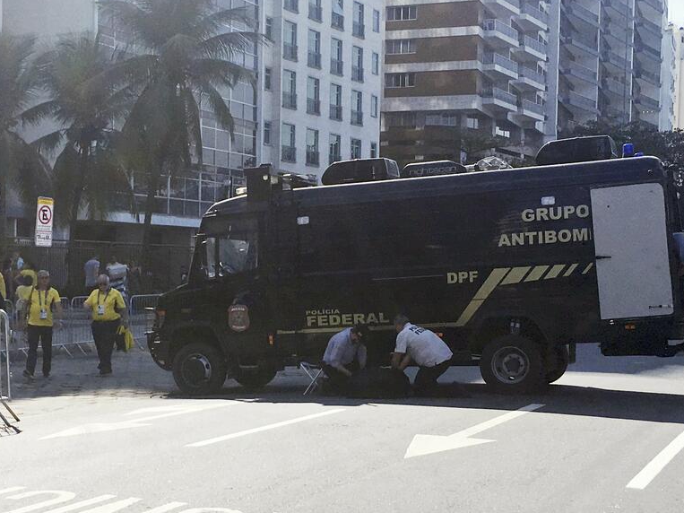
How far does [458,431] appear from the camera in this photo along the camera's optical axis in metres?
10.9

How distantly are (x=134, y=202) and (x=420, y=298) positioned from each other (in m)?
31.8

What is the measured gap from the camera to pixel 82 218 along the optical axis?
50754mm

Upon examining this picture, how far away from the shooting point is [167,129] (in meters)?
41.3

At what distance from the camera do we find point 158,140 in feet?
136

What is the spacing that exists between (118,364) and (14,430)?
9967 mm

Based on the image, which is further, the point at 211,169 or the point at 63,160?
the point at 211,169

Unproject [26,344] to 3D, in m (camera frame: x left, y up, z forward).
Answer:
(6.14, -1.72, 22.12)

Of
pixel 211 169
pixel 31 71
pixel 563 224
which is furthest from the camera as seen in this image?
pixel 211 169

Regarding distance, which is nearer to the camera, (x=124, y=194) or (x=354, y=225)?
(x=354, y=225)

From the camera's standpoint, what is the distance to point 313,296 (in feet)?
52.1

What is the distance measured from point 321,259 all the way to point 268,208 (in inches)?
42.6

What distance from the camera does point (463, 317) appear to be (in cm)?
1501

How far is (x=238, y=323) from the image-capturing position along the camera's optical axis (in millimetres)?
16222

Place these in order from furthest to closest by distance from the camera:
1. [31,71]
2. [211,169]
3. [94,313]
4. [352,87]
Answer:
1. [352,87]
2. [211,169]
3. [31,71]
4. [94,313]

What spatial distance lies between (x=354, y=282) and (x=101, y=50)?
31516mm

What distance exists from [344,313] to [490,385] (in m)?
2.28

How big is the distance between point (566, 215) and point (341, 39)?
55.0 meters

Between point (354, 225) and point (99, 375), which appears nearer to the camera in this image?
point (354, 225)

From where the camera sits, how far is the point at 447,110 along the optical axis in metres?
78.9

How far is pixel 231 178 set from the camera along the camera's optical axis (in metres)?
57.9

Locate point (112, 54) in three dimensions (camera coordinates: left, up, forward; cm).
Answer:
(940, 828, 4658)

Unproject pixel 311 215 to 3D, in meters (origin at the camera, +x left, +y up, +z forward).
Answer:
(0.43, 0.57, 15.85)
